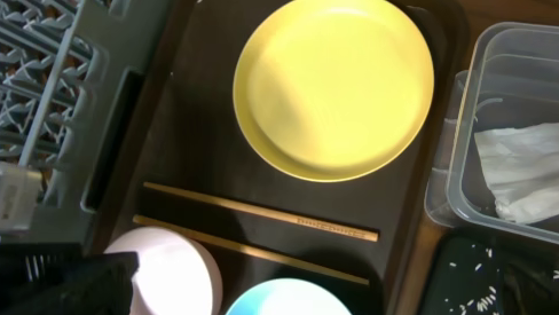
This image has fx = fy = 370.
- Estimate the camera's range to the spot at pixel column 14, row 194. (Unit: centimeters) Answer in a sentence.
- The distance from the camera to the spot at pixel column 14, row 194 is 23.1 centimeters.
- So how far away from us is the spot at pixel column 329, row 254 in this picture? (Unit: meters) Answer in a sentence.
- From the lens, the spot at pixel column 329, row 254 is about 0.332 meters away.
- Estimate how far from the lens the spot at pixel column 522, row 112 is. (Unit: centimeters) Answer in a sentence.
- In camera coordinates, the spot at pixel column 522, row 112 has a depth of 30.4 centimeters.
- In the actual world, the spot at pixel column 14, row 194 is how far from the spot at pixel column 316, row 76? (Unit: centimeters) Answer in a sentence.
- The real-world distance between the spot at pixel column 14, row 194 and the spot at pixel column 316, row 76 is approximately 25.5 centimeters.
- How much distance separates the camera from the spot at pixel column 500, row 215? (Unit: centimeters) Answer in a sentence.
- In camera coordinates, the spot at pixel column 500, row 215 has a depth of 28.2 centimeters.
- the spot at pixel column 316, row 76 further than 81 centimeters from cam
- No.
